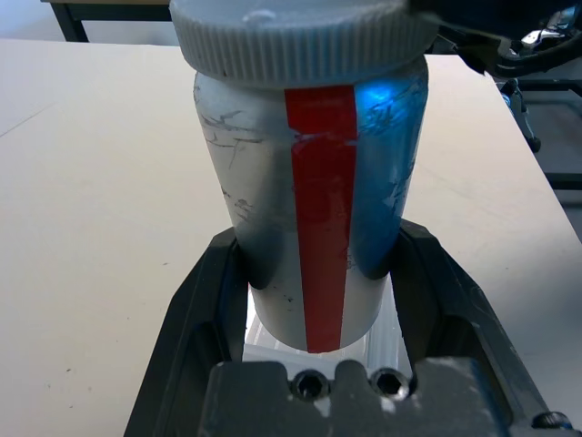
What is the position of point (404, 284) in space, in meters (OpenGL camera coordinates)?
(0.031, -0.018, -0.099)

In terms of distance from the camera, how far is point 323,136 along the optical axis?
65 mm

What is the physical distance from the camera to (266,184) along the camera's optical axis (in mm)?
74

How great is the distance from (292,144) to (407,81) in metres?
0.02

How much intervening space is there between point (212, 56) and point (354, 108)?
0.03 m

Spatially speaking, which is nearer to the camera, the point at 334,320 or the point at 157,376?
the point at 157,376

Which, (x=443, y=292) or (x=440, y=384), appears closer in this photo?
(x=440, y=384)

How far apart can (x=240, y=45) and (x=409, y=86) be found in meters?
0.03

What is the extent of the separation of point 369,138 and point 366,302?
0.199ft

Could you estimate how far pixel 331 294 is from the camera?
3.94 inches

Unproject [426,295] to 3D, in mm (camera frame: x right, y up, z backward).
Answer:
(31, -17, -83)

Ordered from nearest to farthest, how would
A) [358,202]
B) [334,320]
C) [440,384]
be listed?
[440,384], [358,202], [334,320]

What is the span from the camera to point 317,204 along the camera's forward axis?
76 mm

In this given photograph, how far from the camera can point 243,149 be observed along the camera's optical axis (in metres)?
0.07

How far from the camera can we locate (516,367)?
64 mm

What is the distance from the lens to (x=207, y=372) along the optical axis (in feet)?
0.26

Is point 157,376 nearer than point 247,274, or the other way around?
point 157,376

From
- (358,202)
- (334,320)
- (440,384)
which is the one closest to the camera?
(440,384)

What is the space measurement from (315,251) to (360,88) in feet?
0.13

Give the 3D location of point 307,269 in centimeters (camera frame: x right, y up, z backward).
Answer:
(0.4, -1.3, -9.2)

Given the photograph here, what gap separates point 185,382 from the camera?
68mm

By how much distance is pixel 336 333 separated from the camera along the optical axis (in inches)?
4.48

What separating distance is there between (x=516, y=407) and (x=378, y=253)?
0.05 metres
